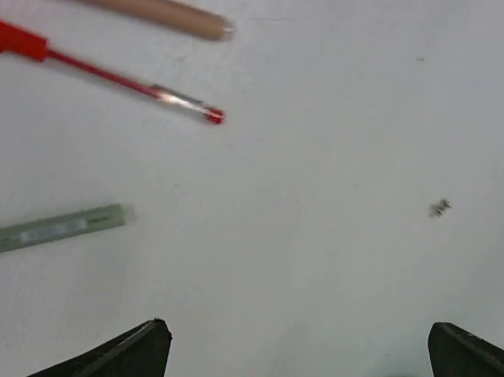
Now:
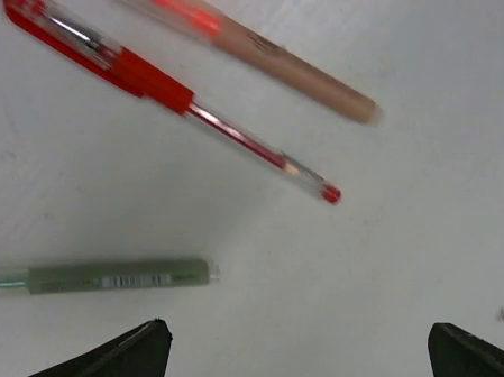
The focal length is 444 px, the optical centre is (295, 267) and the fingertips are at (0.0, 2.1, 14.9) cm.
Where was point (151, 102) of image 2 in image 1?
[10, 55]
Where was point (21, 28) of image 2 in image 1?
out of view
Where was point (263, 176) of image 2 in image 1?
[142, 110]
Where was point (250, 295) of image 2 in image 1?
[172, 229]
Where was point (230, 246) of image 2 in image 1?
[134, 183]
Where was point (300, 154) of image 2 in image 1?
[171, 81]
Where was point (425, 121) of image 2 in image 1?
[280, 28]
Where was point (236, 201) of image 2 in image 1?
[125, 138]
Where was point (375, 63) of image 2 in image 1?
out of view
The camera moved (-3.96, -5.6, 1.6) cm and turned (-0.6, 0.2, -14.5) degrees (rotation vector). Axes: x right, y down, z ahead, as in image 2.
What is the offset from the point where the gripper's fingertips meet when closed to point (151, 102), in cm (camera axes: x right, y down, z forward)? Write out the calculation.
Match in image 1: (10, 55)
Lens distortion: small
Without the rotation = (10, 55) rotated by (0.6, -0.2, 14.5) degrees = (69, -17)
Disparity in y = -17 - 102 = -119 px
Pixels from centre = -17 - 267 = -284 px
Depth = (focal length · move down - pixels from centre · move ahead) / disparity = (444 · (-5.6) - (-284) · 1.6) / (-119) = (-2486.4 - (-454.4)) / (-119) = -2032 / (-119) = 17.1 cm
Right of the camera = (x - centre x) · depth / focal length = (151 - 295) · 17.1 / 444 = -5.5 cm
Down from the camera = (y - centre y) · depth / focal length = (102 - 267) · 17.1 / 444 = -6.4 cm
From the fingertips = (right, down, depth) - fingertips = (-5.5, -6.4, 17.1) - (0.0, 2.1, 14.9) = (-5.5, -8.5, 2.2) cm
If I closed now, would that point be between the fingertips? no
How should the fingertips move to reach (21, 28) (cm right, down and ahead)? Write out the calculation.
Match in image 1: out of view, so can't triangulate
Estimated depth ≈ 14.2 cm
Right of the camera ≈ -8.9 cm
Down from the camera ≈ -7.8 cm
From the fingertips = (right, down, depth) - fingertips = (-8.9, -7.8, 14.2) - (0.0, 2.1, 14.9) = (-8.9, -9.9, -0.7) cm
If I closed now, would that point be between the fingertips? no
